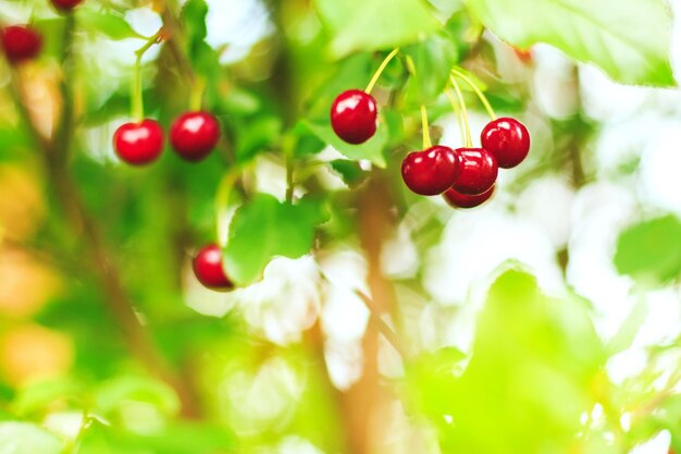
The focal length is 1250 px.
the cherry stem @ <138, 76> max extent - 41 millimetres
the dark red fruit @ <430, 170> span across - 20 millimetres
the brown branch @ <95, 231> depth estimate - 615 millimetres
